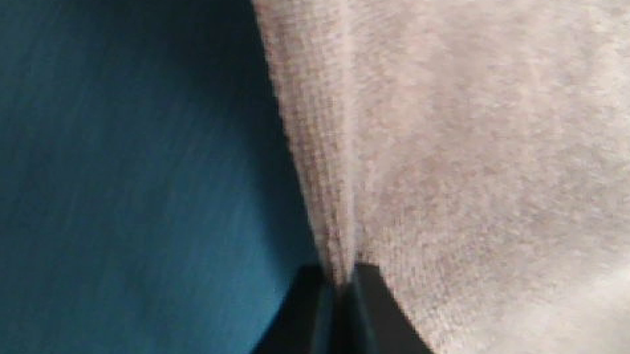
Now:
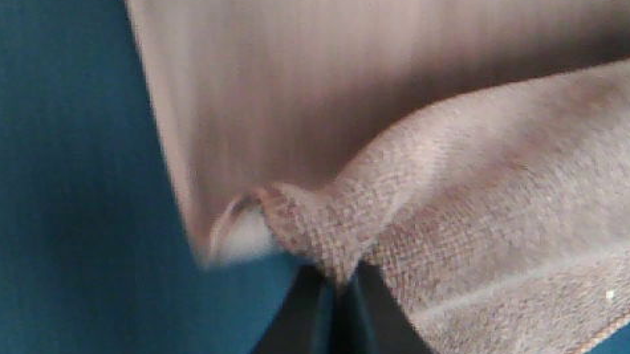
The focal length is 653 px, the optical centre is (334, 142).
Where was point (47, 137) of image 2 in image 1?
out of view
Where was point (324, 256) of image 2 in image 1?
moved
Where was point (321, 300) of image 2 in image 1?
on the gripper
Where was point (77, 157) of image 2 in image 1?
out of view
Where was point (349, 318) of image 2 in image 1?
on the gripper
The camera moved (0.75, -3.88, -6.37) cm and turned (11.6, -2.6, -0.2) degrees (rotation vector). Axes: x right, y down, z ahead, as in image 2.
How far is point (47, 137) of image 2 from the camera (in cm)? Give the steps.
In image 1: out of view, so can't triangulate
Estimated depth ≈ 19.0 cm
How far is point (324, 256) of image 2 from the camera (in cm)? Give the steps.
In image 1: it moved, so can't triangulate
Estimated depth ≈ 12.0 cm
